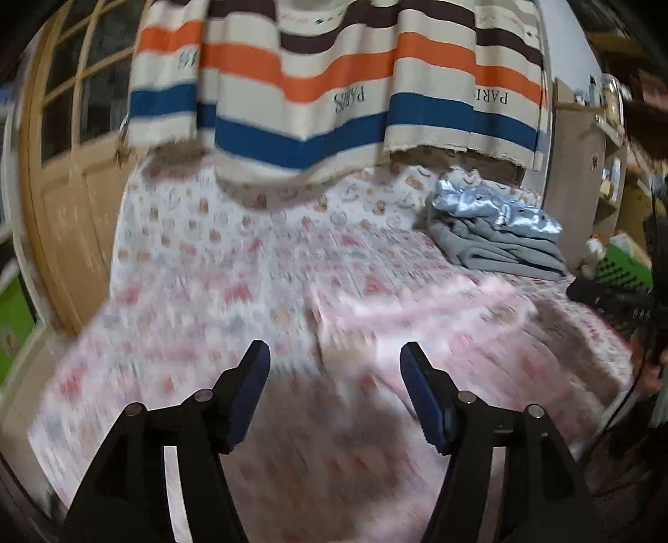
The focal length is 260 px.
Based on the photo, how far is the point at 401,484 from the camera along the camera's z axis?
123 millimetres

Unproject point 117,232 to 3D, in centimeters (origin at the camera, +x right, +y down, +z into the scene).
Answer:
(-46.6, -10.0, 40.4)

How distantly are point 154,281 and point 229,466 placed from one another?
0.29m

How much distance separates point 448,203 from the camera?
16.94 inches

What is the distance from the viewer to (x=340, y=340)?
0.22 m

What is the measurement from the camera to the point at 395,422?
0.16m

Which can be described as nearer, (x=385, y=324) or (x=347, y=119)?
(x=385, y=324)

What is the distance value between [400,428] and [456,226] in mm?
387

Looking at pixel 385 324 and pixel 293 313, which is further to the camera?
pixel 293 313

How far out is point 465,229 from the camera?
425 millimetres

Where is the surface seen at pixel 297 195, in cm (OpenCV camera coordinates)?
(-7.0, -16.9, 50.4)

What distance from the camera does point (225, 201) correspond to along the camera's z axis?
0.48 metres

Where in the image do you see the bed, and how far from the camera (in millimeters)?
(188, 259), 380 millimeters

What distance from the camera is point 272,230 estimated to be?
0.48 metres

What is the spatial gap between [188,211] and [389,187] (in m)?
0.43

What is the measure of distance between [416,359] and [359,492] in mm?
106

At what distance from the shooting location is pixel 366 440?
0.501 ft

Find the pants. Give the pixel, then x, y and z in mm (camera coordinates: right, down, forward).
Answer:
(418,309), at (93, 34, 268)

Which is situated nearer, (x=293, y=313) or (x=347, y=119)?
(x=293, y=313)
